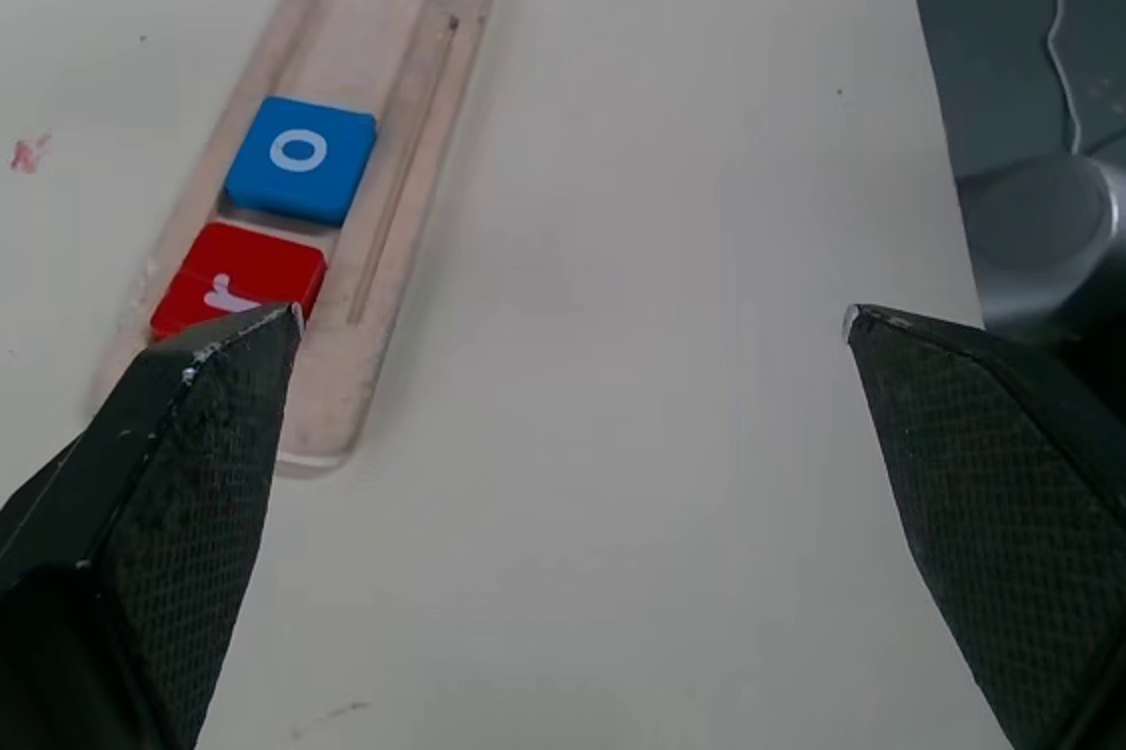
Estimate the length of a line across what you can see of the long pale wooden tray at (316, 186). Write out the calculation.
Physical size ~ 5.8 cm
Edge pixels: (207, 149), (421, 223)
Size in pixels = sqrt((421 - 207)**2 + (223 - 149)**2) = 226 px
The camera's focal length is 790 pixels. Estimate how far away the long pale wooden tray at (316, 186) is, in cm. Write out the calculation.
Distance = focal length * physical size / size in pixels = 790 * 5.8 / 226 = 20.3 cm
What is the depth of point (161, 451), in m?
0.064
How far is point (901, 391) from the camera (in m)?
0.089
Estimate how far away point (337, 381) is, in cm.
17.0
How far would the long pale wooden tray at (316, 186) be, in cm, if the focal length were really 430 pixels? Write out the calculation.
Distance = focal length * physical size / size in pixels = 430 * 5.8 / 226 = 11.0 cm
